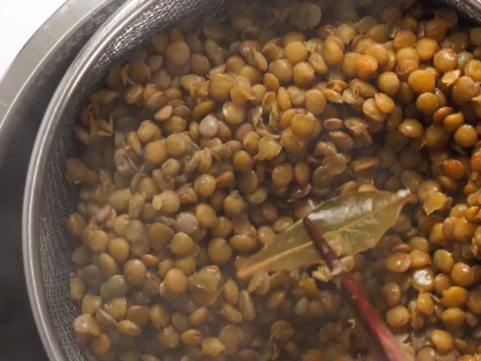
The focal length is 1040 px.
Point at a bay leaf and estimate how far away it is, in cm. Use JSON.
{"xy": [335, 227], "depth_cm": 30.5}
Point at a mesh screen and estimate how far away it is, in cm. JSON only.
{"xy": [59, 205], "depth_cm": 33.5}
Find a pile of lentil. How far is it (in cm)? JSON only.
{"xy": [262, 173], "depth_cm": 33.0}
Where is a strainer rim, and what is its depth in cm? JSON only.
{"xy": [41, 156], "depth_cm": 31.7}
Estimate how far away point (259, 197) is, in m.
0.331
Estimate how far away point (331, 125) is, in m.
0.325
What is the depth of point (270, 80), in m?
0.330
